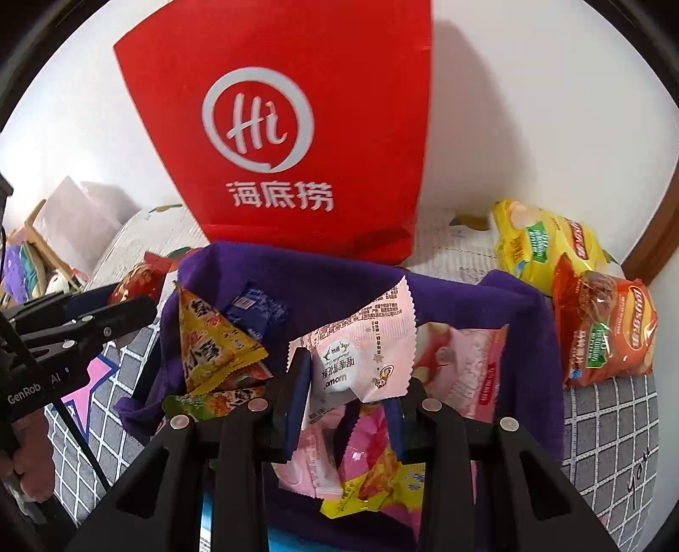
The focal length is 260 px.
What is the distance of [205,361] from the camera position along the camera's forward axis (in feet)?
0.542

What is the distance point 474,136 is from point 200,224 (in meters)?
0.313

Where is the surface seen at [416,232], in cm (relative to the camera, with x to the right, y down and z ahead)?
(8.3, -6.5, 28.7)

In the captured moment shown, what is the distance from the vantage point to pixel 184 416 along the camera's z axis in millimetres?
63

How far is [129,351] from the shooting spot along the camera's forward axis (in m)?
0.212

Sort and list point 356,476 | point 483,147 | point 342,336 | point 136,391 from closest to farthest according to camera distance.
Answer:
point 342,336, point 356,476, point 136,391, point 483,147

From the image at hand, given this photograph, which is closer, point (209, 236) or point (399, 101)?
point (399, 101)

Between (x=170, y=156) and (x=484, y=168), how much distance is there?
12.89 inches

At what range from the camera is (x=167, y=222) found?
33.9 centimetres

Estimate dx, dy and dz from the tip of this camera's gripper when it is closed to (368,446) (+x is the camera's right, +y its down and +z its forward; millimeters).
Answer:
(15, 68, 21)

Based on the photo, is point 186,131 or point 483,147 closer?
point 186,131

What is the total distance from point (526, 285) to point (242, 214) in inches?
10.32

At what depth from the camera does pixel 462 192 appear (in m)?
0.285

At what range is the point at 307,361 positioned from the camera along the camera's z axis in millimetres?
102

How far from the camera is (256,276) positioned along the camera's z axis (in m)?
0.236

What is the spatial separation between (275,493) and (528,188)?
0.411 meters

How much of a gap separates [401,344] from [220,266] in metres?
0.214

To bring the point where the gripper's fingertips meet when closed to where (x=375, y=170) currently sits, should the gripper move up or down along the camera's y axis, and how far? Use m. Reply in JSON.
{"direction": "up", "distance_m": 0.115}

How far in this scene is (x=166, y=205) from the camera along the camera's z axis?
14.54 inches

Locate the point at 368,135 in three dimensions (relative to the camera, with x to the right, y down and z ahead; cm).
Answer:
(1.5, -9.3, 13.9)

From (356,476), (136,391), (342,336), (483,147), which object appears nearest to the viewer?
(342,336)

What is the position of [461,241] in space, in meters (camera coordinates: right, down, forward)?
(0.134, -0.055, 0.276)

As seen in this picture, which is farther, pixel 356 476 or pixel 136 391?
pixel 136 391

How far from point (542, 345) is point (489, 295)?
6.3cm

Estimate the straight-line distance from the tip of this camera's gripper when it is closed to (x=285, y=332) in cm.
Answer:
10.3

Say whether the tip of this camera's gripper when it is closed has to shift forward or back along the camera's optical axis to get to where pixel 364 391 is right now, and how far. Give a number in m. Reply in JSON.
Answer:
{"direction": "back", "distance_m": 0.041}

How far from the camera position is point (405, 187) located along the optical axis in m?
0.169
